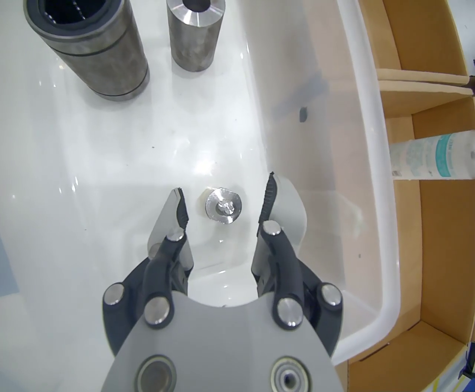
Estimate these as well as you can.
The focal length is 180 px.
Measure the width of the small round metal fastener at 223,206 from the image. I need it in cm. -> 2.5
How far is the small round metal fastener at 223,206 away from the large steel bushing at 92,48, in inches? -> 4.4
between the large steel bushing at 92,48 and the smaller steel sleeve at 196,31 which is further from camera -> smaller steel sleeve
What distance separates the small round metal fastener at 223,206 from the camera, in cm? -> 11.8
